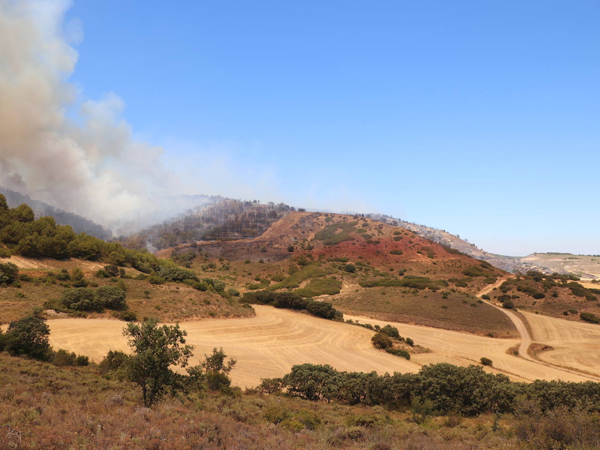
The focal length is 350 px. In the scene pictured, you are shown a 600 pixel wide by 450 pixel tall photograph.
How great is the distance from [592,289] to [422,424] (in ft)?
276

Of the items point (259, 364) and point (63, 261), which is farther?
point (63, 261)

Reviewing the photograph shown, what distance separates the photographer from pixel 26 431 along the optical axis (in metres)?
9.96

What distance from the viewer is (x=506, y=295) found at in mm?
78986

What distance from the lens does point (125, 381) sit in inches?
802

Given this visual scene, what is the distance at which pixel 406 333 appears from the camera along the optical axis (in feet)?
175

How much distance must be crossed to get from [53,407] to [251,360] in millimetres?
20805

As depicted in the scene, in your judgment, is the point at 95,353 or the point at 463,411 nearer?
the point at 463,411

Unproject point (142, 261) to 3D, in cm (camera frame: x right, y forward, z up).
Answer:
(-3297, 7345, -761)

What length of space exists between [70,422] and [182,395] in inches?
287

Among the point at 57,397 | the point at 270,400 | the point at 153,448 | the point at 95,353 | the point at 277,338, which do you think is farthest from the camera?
the point at 277,338

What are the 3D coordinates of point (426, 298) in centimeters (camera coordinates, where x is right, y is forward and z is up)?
(2586, 7134, -1518)

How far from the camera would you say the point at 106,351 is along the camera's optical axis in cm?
2906

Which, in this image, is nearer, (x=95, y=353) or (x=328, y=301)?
(x=95, y=353)

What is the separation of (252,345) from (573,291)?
2825 inches

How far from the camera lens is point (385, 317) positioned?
212 ft

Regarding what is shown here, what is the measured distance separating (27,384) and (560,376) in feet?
146

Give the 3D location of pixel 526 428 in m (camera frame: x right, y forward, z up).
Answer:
(9.08, 13.94, -8.15)

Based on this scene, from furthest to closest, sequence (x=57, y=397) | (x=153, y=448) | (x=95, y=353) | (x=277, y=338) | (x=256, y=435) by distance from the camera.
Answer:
(x=277, y=338)
(x=95, y=353)
(x=57, y=397)
(x=256, y=435)
(x=153, y=448)

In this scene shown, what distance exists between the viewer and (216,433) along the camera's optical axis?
12096 millimetres

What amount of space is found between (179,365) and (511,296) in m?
75.6

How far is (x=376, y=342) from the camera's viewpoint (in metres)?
42.5

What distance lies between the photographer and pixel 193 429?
39.5 ft
